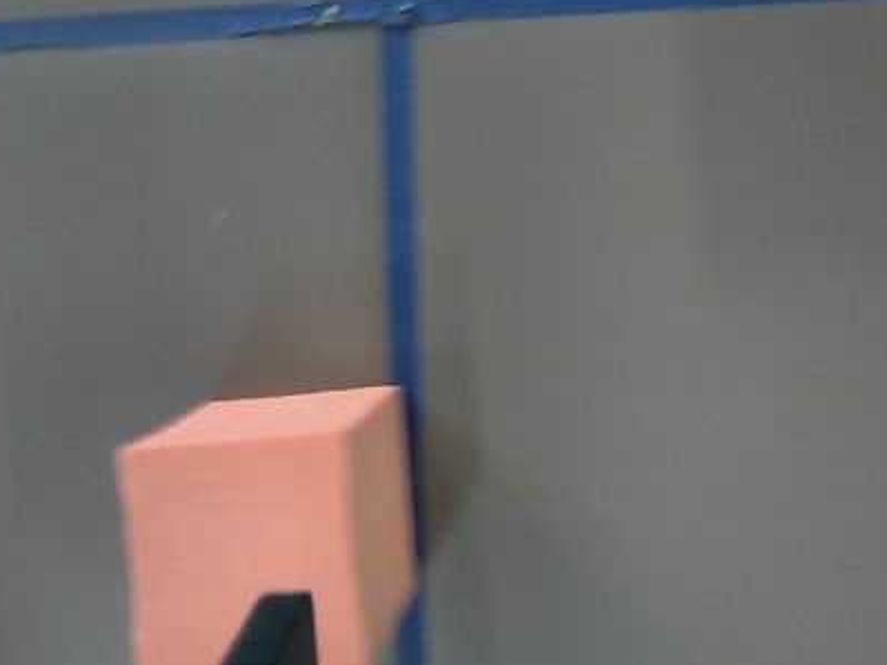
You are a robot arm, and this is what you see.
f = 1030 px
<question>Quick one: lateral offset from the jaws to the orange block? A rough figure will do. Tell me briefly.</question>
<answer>3 in left, approximately.</answer>
